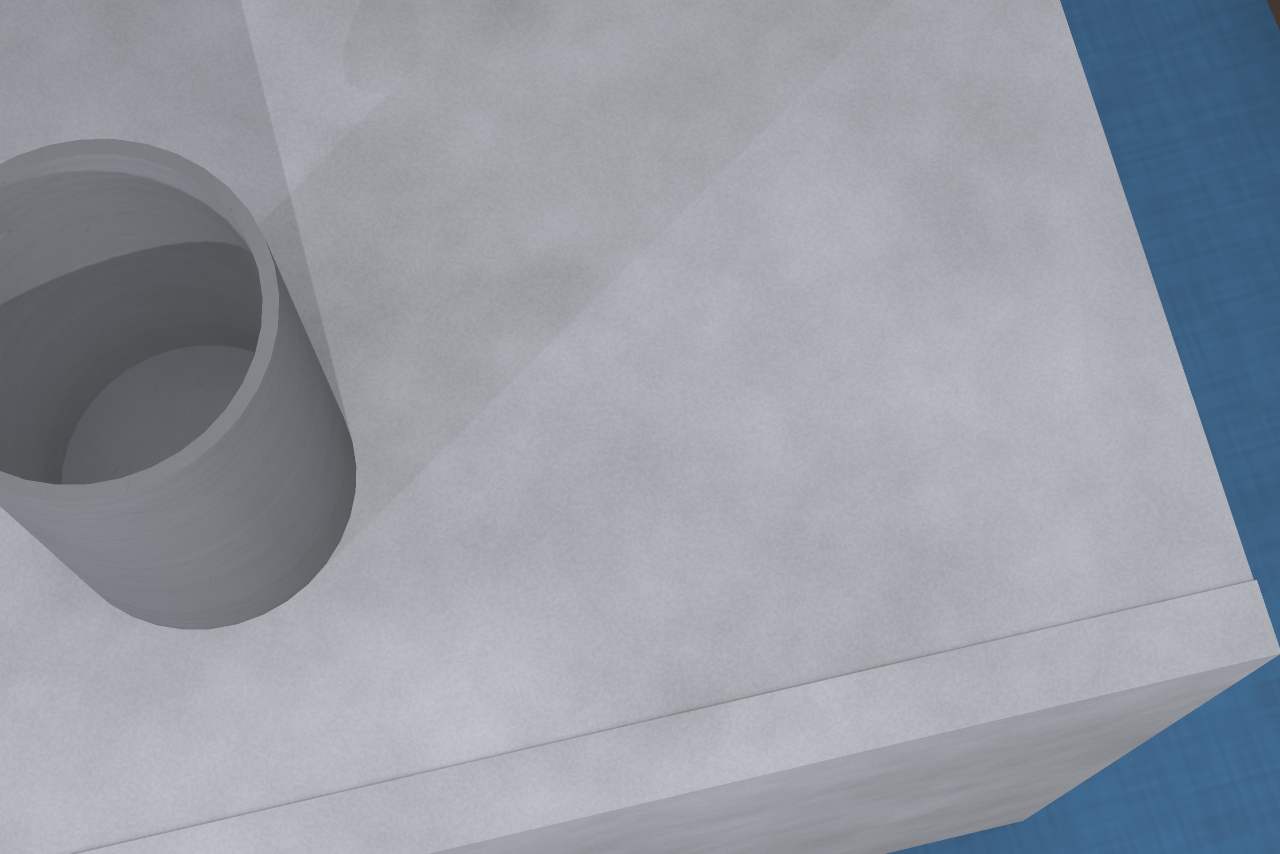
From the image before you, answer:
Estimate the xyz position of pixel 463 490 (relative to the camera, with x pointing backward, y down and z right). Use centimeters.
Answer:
(-46.1, 1.5, -4.0)

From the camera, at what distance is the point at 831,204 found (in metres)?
0.48

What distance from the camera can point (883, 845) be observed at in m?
0.70

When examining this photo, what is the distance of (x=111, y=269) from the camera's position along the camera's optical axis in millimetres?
419

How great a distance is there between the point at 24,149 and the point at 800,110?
18.8 cm

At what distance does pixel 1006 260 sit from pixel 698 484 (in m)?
0.09

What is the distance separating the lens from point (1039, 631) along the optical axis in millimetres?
451

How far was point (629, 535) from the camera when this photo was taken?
45.8cm

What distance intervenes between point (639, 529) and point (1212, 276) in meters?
0.43

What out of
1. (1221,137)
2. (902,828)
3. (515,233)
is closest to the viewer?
(515,233)

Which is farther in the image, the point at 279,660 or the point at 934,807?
the point at 934,807

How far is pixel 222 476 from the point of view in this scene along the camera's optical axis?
1.206 ft

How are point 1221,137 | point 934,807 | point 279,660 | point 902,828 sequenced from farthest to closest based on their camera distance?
point 1221,137 > point 902,828 > point 934,807 > point 279,660

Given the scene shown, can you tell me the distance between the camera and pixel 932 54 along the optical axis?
496 millimetres

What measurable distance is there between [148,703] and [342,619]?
0.151 ft

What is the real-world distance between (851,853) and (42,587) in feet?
1.13

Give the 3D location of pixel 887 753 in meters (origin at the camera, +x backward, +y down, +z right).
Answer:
(-0.456, 0.074, 0.056)

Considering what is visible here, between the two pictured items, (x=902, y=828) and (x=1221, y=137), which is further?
(x=1221, y=137)

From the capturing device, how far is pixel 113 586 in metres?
0.42

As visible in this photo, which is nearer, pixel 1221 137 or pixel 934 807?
pixel 934 807

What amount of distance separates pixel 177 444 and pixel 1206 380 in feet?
1.56

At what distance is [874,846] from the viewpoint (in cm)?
70.0

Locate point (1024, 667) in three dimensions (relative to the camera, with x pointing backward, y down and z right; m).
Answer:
(-0.449, 0.054, 0.086)
